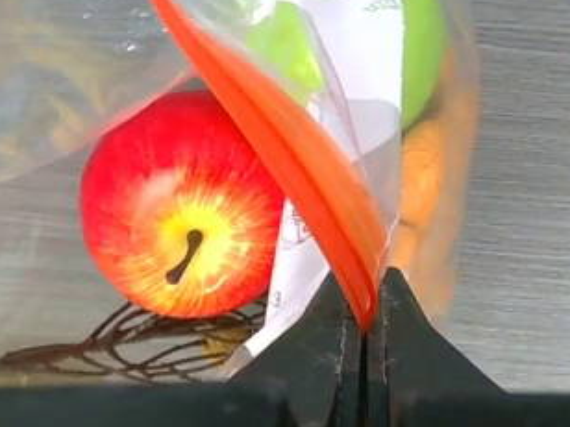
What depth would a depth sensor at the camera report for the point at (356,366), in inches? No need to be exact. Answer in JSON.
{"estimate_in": 4}

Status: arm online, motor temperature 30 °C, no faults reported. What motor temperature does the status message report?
30 °C

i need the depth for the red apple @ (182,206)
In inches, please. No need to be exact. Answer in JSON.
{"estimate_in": 9}

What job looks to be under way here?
Opening or closing a plastic bag

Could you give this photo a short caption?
Gripper at a clear bag of fruit

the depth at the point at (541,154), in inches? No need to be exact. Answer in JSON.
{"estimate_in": 13}

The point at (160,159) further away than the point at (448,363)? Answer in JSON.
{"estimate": true}

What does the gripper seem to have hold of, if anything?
The orange edge of a clear plastic bag

